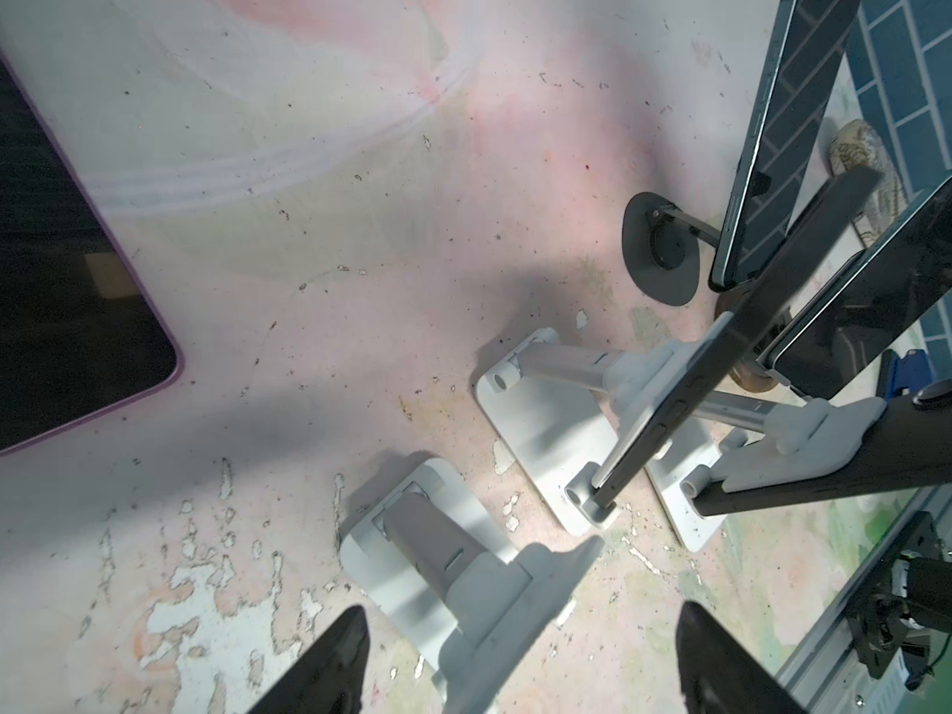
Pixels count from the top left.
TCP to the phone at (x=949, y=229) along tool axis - 8.1 inches
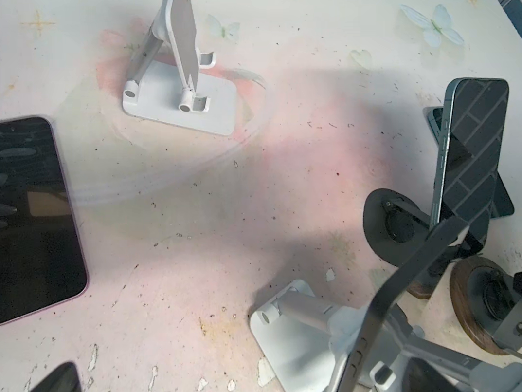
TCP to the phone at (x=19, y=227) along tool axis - 6.0 inches
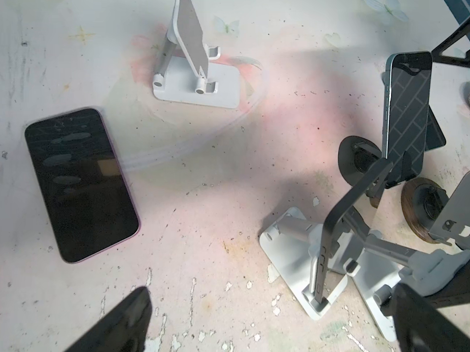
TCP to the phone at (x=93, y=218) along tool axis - 5.5 inches
